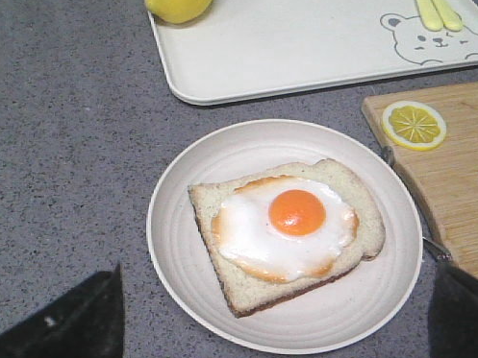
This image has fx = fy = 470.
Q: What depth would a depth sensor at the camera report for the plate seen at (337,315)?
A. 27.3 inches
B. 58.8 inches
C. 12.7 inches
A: C
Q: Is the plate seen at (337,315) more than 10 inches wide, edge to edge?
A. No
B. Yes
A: A
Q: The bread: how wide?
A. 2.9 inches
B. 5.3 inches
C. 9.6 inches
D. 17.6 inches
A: B
